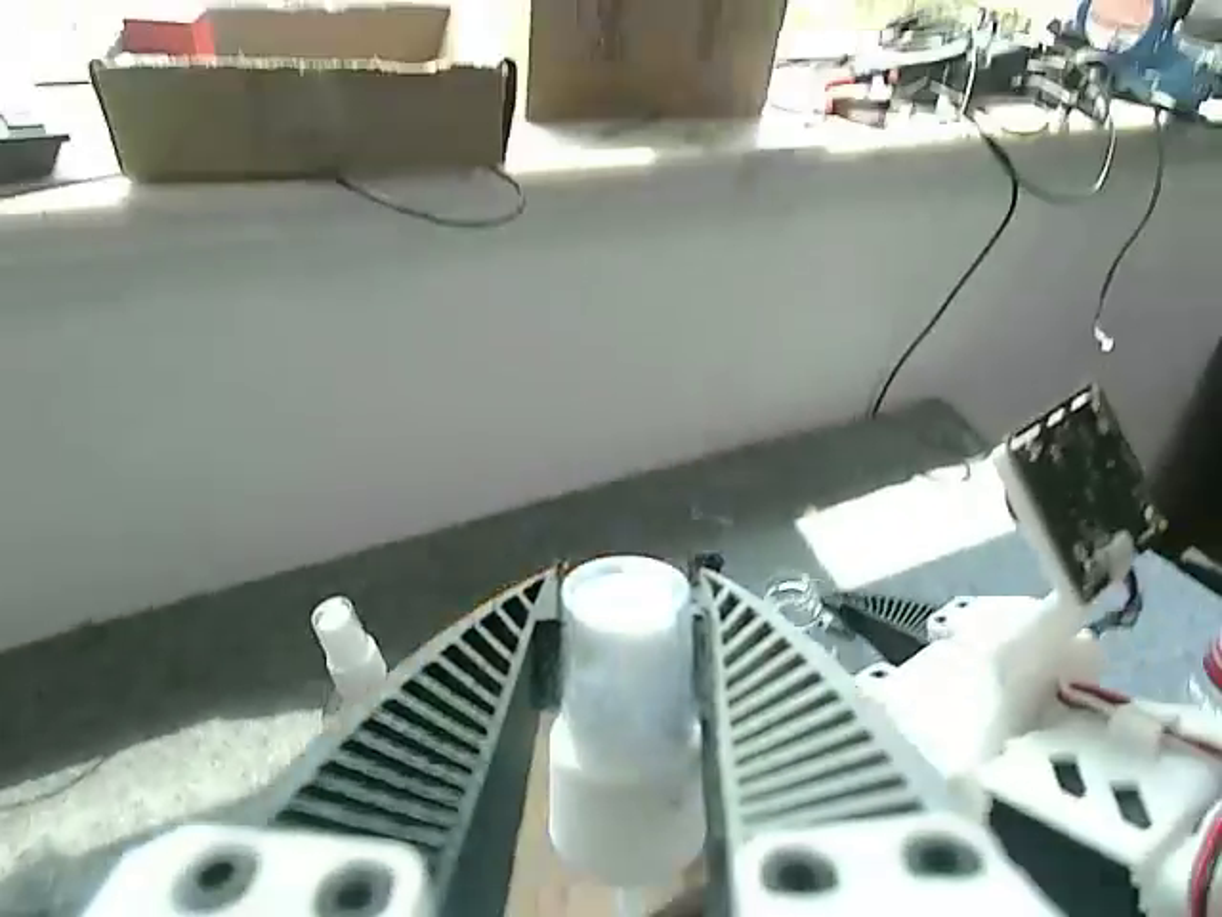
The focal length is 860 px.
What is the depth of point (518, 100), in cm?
53.3
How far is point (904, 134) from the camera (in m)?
0.605
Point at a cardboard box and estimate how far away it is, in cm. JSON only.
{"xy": [294, 94], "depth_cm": 39.2}
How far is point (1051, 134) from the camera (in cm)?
66.9
